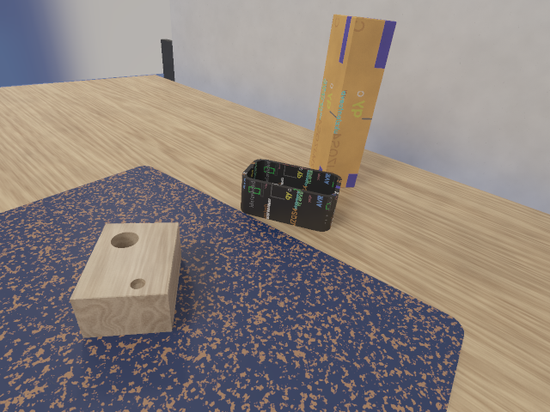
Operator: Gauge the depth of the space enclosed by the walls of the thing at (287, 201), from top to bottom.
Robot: 38mm
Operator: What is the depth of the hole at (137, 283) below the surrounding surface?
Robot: 4mm
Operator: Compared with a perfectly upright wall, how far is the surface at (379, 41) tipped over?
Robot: 0°
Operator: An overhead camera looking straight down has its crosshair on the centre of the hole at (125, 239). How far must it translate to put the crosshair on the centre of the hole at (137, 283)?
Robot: 49mm
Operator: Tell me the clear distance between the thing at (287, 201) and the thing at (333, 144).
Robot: 41mm
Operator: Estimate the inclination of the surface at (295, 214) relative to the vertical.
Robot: 0°
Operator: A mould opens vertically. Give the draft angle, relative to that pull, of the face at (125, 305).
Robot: 0°
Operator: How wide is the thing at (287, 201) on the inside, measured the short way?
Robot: 49mm
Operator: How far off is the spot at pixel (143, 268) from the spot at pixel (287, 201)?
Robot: 160mm
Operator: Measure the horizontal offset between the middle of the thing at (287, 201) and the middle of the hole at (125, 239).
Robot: 180mm
